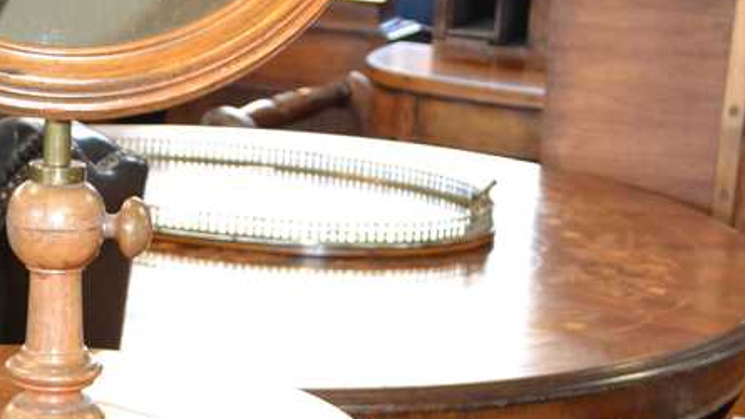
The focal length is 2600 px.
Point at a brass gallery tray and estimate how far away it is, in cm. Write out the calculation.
Pixel: (307, 191)
Edge pixels: (106, 131), (493, 217)
Span in pixels = sqrt((493 - 106)^2 + (217 - 131)^2) = 396 px
Physical span ≈ 41.2 cm
Depth = focal length * physical span / span in pixels = 2600 * 41.2 / 396 = 270.5 cm
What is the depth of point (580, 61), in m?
3.023
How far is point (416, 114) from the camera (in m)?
3.821
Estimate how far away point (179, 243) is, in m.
2.534
